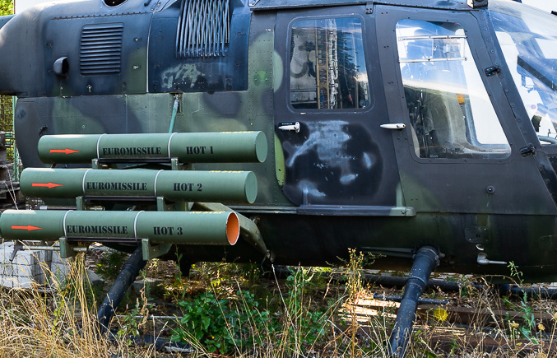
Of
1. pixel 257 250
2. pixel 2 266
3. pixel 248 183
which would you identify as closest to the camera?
pixel 248 183

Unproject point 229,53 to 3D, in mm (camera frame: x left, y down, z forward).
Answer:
(323, -834, 5446)

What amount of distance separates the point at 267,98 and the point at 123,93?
105 cm

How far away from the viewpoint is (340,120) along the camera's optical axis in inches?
207

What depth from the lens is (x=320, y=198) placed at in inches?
210

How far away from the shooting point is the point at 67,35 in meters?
5.80

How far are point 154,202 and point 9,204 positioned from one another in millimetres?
3094

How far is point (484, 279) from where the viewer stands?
692 centimetres

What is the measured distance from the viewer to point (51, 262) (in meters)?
6.73

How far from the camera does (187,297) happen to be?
6725 millimetres

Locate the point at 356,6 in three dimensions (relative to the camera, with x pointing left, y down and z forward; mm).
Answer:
(-493, -1104, 5284)

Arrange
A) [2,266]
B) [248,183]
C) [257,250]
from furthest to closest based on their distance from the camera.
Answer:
[2,266], [257,250], [248,183]

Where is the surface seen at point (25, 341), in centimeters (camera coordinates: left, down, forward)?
(152, 98, 486)

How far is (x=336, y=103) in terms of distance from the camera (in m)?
5.26

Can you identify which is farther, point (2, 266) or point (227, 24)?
point (2, 266)

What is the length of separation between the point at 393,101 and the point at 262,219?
45.3 inches

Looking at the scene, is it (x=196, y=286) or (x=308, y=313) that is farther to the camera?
(x=196, y=286)

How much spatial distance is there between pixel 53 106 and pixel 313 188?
2.01 metres

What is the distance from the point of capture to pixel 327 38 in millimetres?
5306

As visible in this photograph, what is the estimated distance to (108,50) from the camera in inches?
224

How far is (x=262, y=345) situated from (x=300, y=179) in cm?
106

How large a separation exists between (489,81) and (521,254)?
3.42 feet

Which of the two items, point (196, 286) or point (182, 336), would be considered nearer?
point (182, 336)
